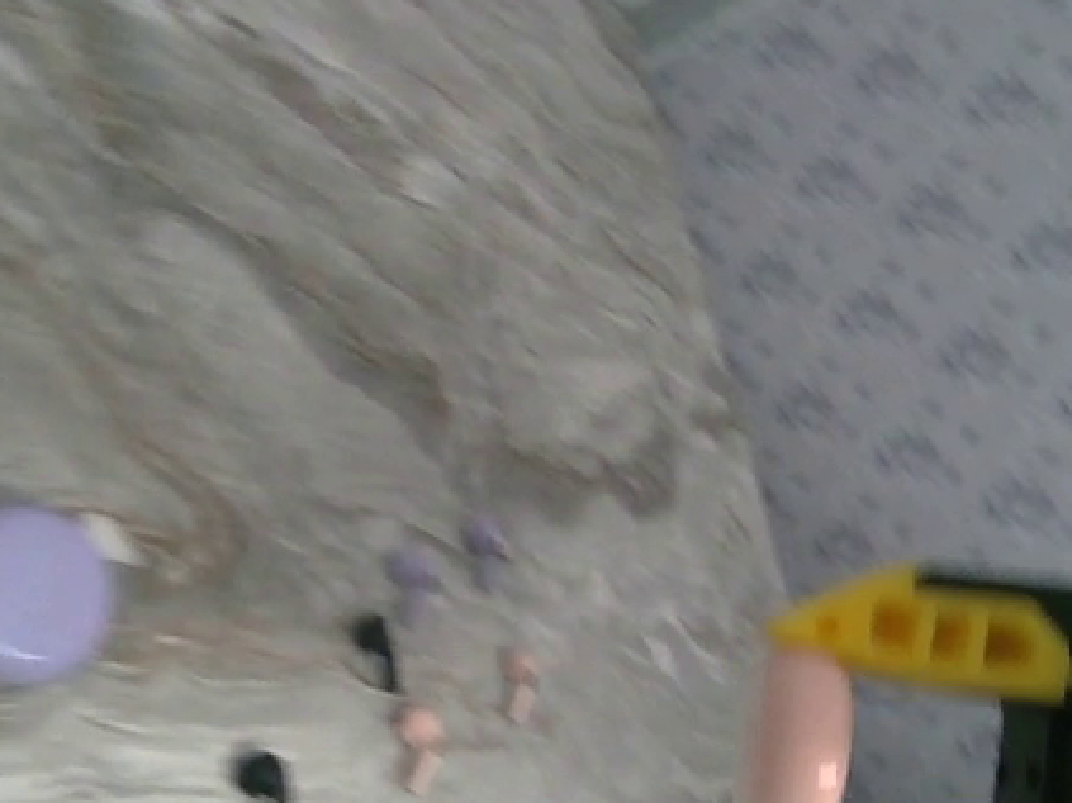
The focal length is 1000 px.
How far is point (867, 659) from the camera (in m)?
0.230
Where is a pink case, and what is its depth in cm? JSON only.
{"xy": [794, 728], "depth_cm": 22.6}
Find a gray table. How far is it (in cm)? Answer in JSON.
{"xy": [133, 211], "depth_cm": 35.3}
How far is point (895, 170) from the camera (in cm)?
76.8
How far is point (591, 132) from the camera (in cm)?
69.7
